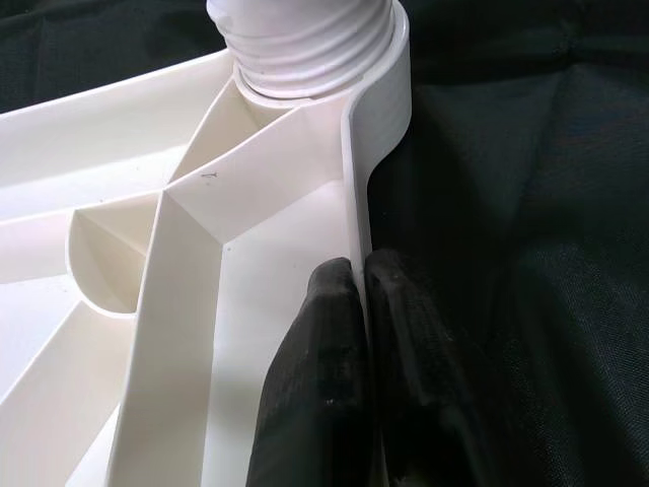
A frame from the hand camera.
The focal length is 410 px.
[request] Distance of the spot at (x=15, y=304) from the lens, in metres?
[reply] Looks like 0.184 metres.
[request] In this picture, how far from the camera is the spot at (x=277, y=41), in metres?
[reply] 0.114 metres, roughly.
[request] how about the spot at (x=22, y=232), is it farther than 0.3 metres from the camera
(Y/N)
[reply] N
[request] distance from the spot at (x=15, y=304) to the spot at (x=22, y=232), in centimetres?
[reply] ~4.3 centimetres
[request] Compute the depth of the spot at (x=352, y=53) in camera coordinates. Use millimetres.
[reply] The spot at (x=352, y=53) sits about 120 millimetres away.
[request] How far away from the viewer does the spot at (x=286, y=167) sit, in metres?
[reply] 0.144 metres, roughly.
